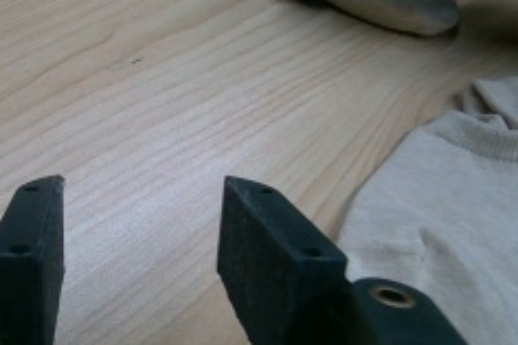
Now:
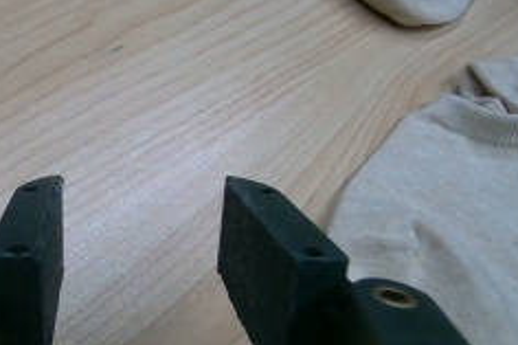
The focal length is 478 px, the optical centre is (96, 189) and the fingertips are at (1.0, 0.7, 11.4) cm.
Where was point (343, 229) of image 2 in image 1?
[354, 234]
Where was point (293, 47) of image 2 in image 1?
[305, 62]
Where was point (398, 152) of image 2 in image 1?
[405, 164]
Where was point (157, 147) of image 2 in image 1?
[176, 154]
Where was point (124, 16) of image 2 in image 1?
[143, 30]
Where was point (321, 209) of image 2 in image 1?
[332, 216]
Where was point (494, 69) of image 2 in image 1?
[496, 88]
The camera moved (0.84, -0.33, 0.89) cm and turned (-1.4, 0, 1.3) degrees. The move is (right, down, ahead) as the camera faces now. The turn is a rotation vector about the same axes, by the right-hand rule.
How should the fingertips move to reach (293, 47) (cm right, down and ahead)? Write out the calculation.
In image 1: (305, 62)
Lens distortion: small
With the camera's turn undone = (305, 62) rotated by (1.4, 0, -1.3) degrees = (303, 45)
Shift in x = 303 - 293 = 10 px
Pixels from centre = 303 - 96 = 207 px
Depth = (focal length * move right - pixels from centre * move ahead) / shift = (478 * 0.84 - 207 * 0.89) / 10 = (401.52 - 184.23) / 10 = 217.29 / 10 = 21.7 cm
Right of the camera = (x - centre x) * depth / focal length = (293 - 96) * 21.7 / 478 = 8.9 cm
Down from the camera = (y - centre y) * depth / focal length = (47 - 189) * 21.7 / 478 = -6.4 cm
From the fingertips = (right, down, depth) - fingertips = (8.9, -6.4, 21.7) - (1.0, 0.7, 11.4) = (7.9, -7.1, 10.3) cm
Between the fingers? no
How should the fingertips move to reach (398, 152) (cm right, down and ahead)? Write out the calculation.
In image 1: (405, 164)
Lens distortion: small
With the camera's turn undone = (405, 164) rotated by (1.4, 0, -1.3) degrees = (405, 145)
Shift in x = 405 - 398 = 7 px, too small to triangulate
Depth by eye ~ 17.8 cm
Right of the camera = (x - centre x) * depth / focal length = (398 - 96) * 17.8 / 478 = 11.2 cm
Down from the camera = (y - centre y) * depth / focal length = (152 - 189) * 17.8 / 478 = -1.4 cm
From the fingertips = (right, down, depth) - fingertips = (11.2, -1.4, 17.8) - (1.0, 0.7, 11.4) = (10.2, -2.1, 6.4) cm
Between the fingers? no
